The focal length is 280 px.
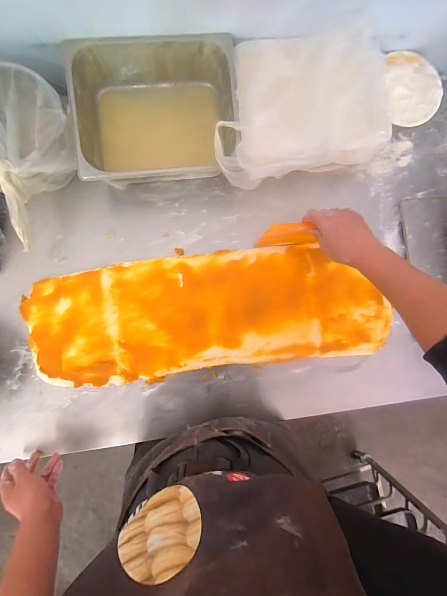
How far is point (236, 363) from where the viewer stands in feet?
2.092

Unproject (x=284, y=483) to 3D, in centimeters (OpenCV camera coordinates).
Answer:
(6.3, 19.2, 28.6)

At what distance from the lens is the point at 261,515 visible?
0.272 m

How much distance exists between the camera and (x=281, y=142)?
526 millimetres

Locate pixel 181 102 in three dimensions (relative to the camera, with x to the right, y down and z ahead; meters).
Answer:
(-0.100, -0.460, 0.648)

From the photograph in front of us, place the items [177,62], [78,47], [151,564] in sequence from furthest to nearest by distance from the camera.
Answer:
[177,62], [78,47], [151,564]

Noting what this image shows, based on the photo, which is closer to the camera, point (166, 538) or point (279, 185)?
point (166, 538)

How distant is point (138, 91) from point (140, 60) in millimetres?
60

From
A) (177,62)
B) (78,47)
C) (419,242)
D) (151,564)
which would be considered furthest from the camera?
(419,242)

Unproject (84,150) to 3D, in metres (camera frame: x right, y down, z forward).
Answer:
(-0.269, -0.285, 0.532)

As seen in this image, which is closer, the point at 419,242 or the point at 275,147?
the point at 275,147

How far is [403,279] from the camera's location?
414 mm

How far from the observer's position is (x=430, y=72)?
0.626m

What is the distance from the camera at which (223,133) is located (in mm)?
623

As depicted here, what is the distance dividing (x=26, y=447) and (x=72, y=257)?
1.497 ft

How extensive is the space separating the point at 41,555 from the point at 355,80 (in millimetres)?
997

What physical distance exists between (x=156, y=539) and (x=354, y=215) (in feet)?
1.808

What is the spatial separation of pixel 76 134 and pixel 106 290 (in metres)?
0.309

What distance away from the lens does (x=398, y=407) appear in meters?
1.451

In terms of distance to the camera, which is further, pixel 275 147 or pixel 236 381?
pixel 236 381

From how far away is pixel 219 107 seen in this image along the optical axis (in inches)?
25.39

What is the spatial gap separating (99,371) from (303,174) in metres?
0.658

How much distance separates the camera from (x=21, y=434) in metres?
0.634
